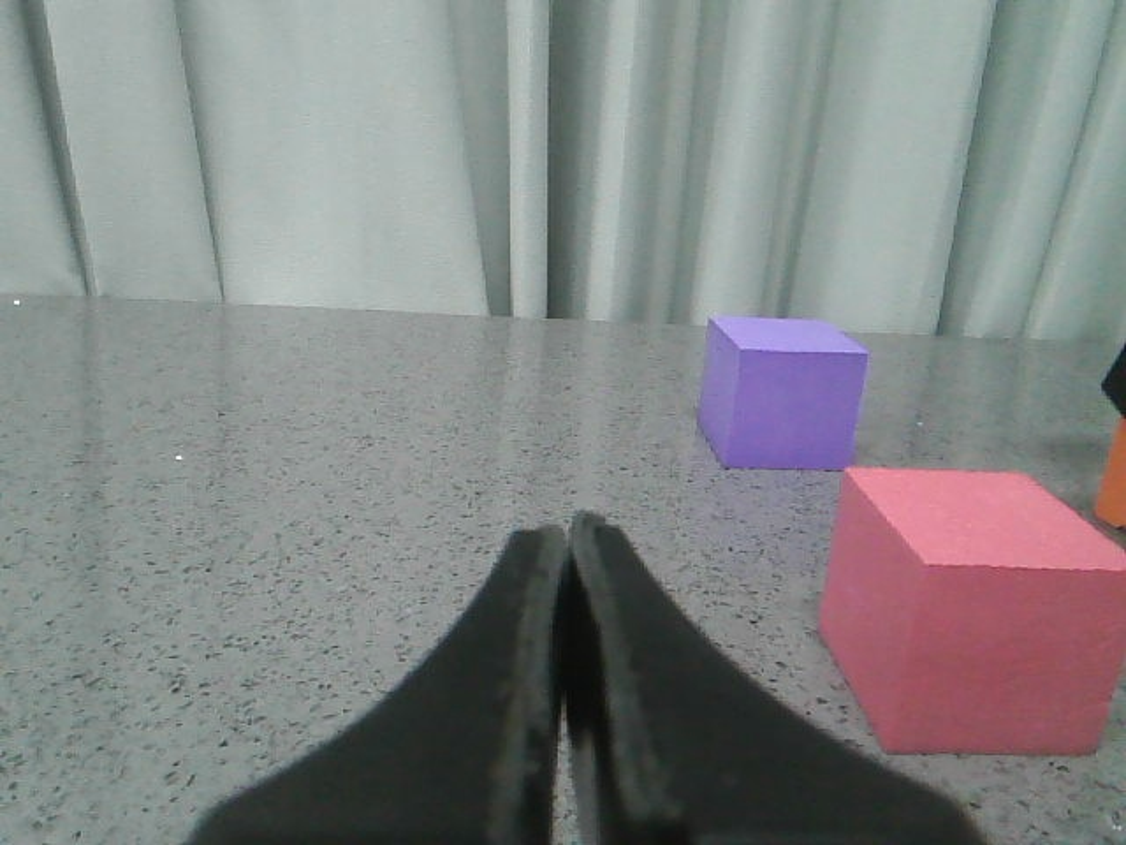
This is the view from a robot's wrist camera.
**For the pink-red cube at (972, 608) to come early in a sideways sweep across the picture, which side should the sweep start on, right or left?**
Right

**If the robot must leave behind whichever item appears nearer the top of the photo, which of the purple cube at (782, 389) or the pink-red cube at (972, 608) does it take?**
The pink-red cube

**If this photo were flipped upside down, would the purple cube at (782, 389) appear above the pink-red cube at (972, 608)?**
No

